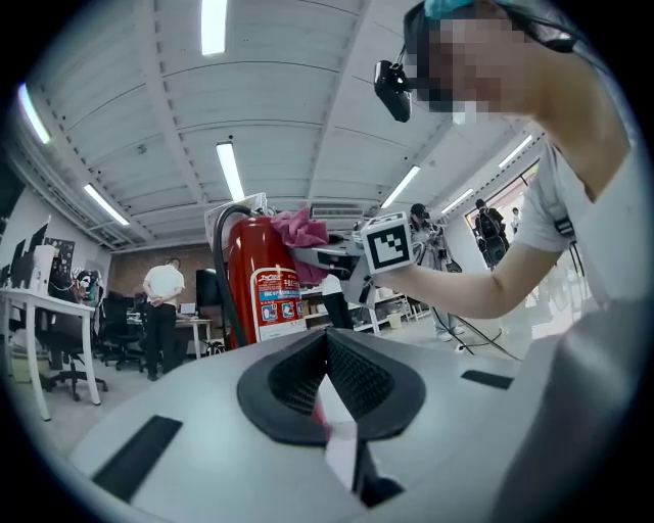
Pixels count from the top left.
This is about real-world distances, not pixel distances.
I want to know how far the spot at pixel 232,177 is from the spot at pixel 385,264.
7.9 feet
Please report the distance between the lens and the spot at pixel 414,321.
9.3 feet
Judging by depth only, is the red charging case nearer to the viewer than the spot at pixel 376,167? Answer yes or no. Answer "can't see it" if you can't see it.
can't see it
So how far away from us is the extinguisher in this picture? Answer "can't see it" if you can't see it.
0.7 feet
